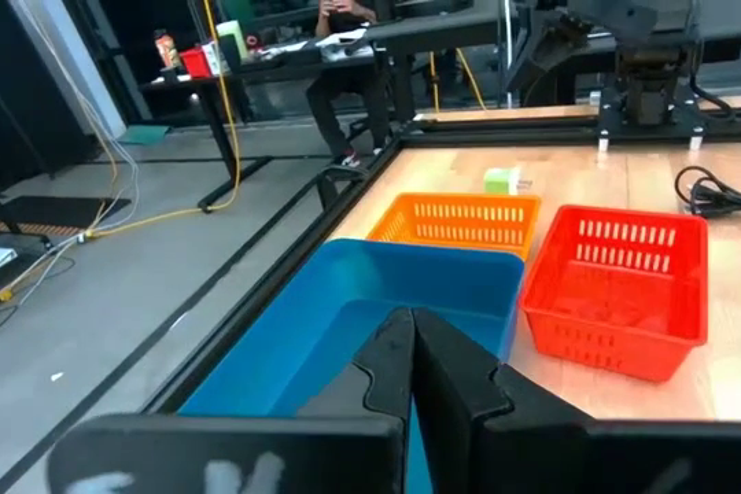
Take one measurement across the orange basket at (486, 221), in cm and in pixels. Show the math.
Real span ~ 15.1 cm
Edge pixels: (388, 209), (532, 228)
Span in pixels = sqrt((532 - 388)**2 + (228 - 209)**2) = 145 px
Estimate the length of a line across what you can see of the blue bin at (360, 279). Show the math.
Real span ~ 23.2 cm
Edge pixels: (233, 349), (522, 273)
Span in pixels = sqrt((522 - 233)**2 + (349 - 273)**2) = 299 px
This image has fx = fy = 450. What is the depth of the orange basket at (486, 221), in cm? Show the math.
Distance from the camera = focal length * real span / span in pixels = 450 * 15.1 / 145 = 46.9 cm
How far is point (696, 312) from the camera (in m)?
0.29
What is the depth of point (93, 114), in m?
4.12
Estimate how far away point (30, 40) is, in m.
3.65
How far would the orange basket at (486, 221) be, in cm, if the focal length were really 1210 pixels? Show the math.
Distance from the camera = focal length * real span / span in pixels = 1210 * 15.1 / 145 = 126.0 cm
